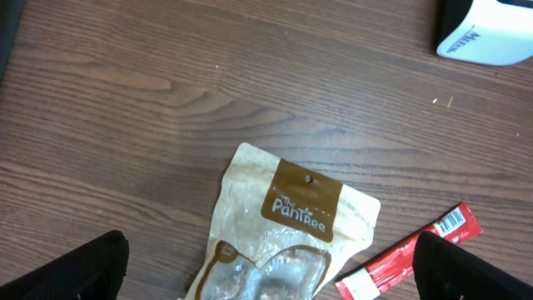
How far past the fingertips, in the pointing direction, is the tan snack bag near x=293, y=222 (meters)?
0.122m
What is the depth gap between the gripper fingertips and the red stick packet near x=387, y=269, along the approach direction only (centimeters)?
11.7cm
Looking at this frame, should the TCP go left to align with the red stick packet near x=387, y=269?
No
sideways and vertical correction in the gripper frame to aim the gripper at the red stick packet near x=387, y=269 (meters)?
Right 0.120m; down 0.151m
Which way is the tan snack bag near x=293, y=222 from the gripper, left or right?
Right
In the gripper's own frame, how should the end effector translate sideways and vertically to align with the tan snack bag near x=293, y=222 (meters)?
Right 0.024m; down 0.094m
